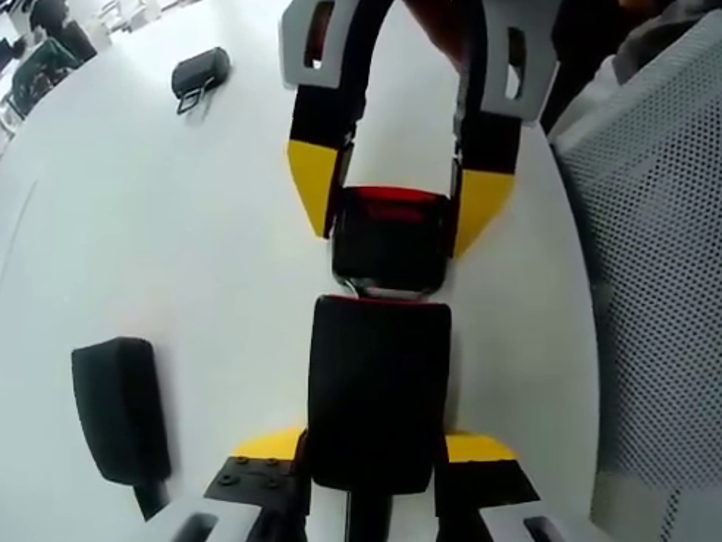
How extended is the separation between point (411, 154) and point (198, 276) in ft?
0.441

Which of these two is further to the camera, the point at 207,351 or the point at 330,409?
the point at 207,351

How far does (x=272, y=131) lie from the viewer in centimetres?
18.0

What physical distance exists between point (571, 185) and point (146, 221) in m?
0.275

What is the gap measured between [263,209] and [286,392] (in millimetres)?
95

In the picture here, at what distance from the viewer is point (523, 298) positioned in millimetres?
136

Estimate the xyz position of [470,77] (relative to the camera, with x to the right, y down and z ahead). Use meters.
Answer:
(0.037, -0.067, 0.087)

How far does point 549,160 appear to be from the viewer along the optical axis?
0.539ft

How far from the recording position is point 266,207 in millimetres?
160

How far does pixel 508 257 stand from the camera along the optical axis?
14.4 centimetres

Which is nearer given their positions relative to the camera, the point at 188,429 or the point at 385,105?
the point at 188,429

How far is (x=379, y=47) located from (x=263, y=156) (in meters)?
0.143

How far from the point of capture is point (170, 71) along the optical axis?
23.0 centimetres

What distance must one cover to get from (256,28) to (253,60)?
83 millimetres

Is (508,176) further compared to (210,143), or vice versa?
(210,143)

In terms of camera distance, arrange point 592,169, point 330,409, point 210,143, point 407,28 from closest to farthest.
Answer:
point 330,409
point 592,169
point 210,143
point 407,28

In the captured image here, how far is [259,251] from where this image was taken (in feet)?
0.495

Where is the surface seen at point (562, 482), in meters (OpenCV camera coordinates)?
(0.099, 0.104, 0.103)

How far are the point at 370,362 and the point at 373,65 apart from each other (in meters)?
0.212

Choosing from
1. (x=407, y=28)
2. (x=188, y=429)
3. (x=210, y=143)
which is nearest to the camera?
(x=188, y=429)

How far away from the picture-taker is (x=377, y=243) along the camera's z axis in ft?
0.417

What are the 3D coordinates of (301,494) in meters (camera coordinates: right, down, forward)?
(-0.017, 0.061, 0.068)

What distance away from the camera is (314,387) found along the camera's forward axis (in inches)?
4.01
